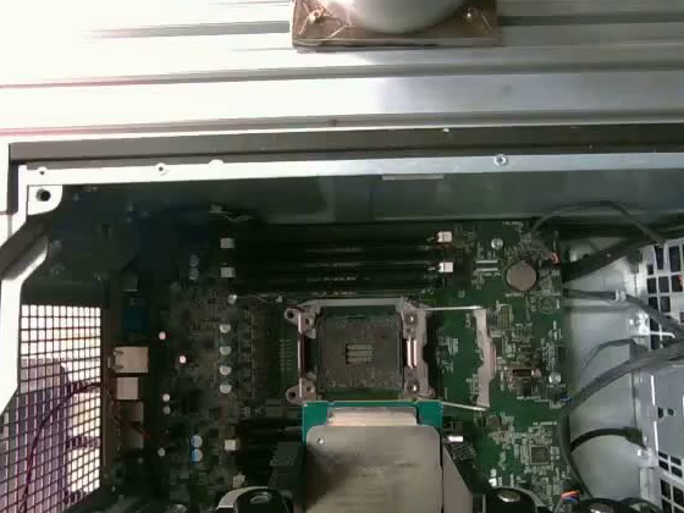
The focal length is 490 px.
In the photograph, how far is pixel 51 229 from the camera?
0.218 metres

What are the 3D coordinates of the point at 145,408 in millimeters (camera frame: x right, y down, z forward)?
(-132, 103, 322)

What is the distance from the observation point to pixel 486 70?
377 millimetres

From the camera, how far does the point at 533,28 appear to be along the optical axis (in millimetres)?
379

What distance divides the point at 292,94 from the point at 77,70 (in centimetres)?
17.6

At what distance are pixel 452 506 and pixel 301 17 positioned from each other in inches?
14.17

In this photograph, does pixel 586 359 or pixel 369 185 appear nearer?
pixel 369 185

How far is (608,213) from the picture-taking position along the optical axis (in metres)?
0.327

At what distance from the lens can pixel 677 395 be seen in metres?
0.248

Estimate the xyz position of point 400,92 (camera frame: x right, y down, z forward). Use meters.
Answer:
(0.045, -0.126, 0.378)

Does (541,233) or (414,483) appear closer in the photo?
(414,483)

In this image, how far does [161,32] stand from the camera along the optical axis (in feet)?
1.297

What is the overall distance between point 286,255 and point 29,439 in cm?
18.3

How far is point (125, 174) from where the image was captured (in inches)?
7.81

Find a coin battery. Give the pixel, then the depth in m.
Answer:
(519, 274), 0.334 m

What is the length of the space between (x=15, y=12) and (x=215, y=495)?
16.14 inches

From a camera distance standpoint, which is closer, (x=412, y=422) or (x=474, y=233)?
(x=412, y=422)

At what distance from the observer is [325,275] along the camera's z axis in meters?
0.341
